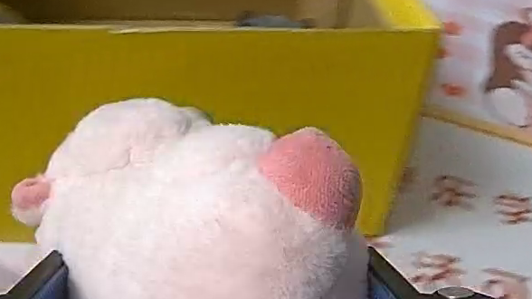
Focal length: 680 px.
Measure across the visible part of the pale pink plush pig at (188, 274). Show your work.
Real size ≈ 5.6 cm
Edges: (70, 283), (367, 262)
Size in pixels = √((367 - 70)² + (283 - 262)²) = 298 px
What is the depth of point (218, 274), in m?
0.111
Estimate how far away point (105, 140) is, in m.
0.140
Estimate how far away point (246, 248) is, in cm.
11.2
